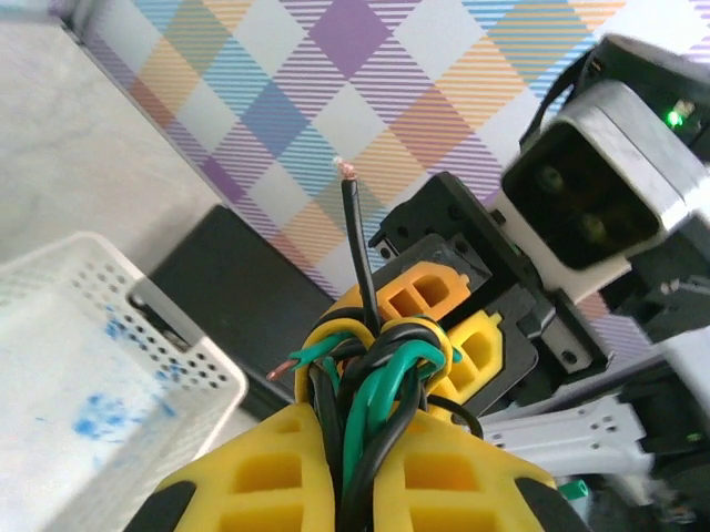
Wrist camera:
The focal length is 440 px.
If you measured straight from the point at (212,477) to the point at (102,286) with a ruler, what would you get? Measure in inches. Answer in JSON. -> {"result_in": 16.2}
the point at (212,477) further than 4 inches from cam
Answer in JSON. -> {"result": false}
What is the true 3D distance from the point at (551,481) to the point at (640,456)? Measure in inches. Answer in JSON. -> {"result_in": 16.4}
quick q: the point at (640,456) under 30 inches from the cam? Answer in JSON. -> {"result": true}
Say which is nearer to the lens: the point at (551,481) or the point at (454,268). Answer in JSON. -> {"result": "point at (551,481)"}
How much distance lies between the point at (520,27) and the point at (489,440), point to point? Measure in inches. Answer in JSON. -> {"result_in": 19.6}
please estimate depth for the point at (489,440)
Measure in inches. Answer in JSON. -> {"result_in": 17.0}
distance from camera to the point at (102,286)? Measure in inches. Answer in JSON. -> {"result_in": 16.3}
